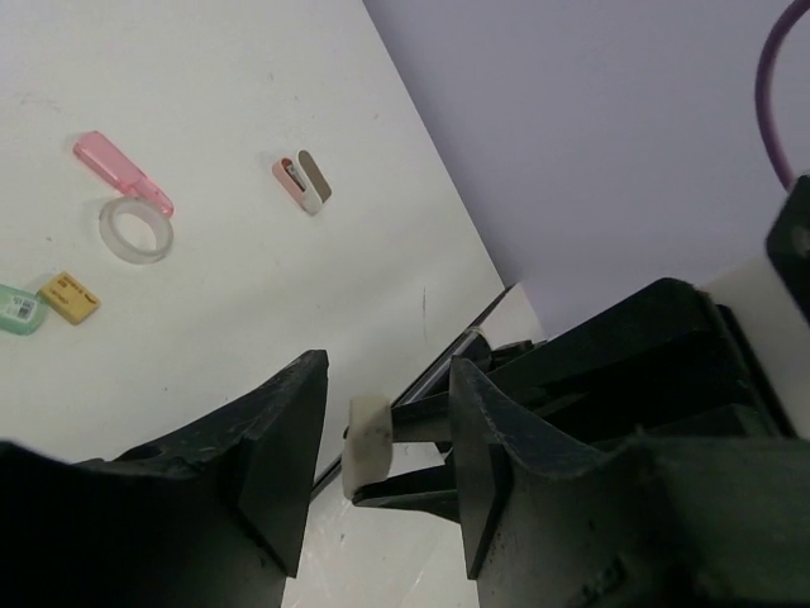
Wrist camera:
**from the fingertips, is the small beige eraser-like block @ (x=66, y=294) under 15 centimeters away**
No.

